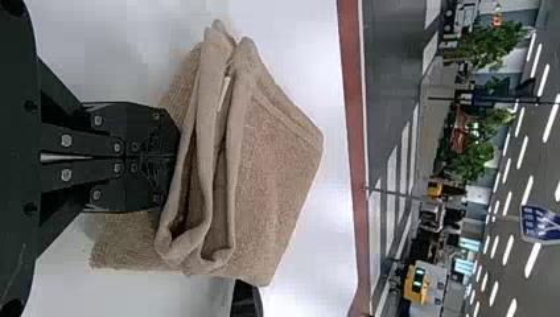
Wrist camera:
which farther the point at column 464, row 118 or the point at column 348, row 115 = the point at column 464, row 118
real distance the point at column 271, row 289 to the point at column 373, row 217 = 4.2 meters
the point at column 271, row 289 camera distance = 0.4 meters
